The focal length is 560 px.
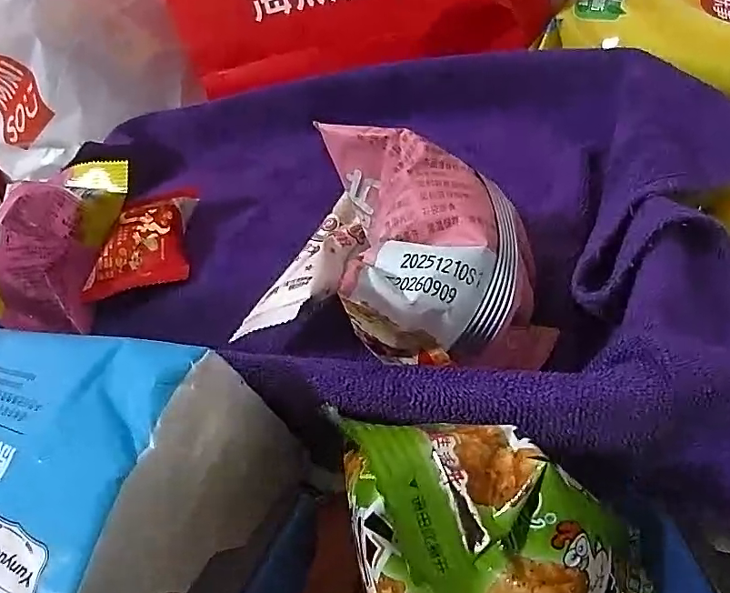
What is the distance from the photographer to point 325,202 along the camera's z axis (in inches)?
10.02

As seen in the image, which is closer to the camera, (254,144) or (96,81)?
(254,144)

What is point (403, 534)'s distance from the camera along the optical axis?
82 mm

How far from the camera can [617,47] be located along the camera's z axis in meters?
0.225

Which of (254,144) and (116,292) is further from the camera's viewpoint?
(254,144)

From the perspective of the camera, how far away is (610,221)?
0.455 ft

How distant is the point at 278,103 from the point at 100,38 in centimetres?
16.7

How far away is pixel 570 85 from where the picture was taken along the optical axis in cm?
23.6

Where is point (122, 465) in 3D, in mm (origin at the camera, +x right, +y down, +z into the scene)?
(-49, 31, 99)

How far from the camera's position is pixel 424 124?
280 millimetres

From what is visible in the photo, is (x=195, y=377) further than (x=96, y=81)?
No

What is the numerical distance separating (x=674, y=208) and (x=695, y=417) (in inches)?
2.23

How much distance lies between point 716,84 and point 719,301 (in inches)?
7.10

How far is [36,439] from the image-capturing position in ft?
0.358

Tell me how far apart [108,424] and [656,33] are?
0.933ft

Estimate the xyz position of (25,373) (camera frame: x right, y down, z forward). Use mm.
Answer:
(-93, 17, 130)

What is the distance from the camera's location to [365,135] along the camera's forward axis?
0.151 m

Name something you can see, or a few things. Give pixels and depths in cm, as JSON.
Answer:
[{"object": "blue tissue pack", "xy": [33, 464], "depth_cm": 10.4}, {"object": "small red sachet", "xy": [142, 241], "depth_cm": 25.0}, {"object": "printed date", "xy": [424, 260], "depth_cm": 12.2}, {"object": "magenta packet", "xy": [42, 255], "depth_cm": 22.9}, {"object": "yellow chip bag", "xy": [715, 36], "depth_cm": 22.4}, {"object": "purple towel", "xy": [560, 391], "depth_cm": 10.3}]
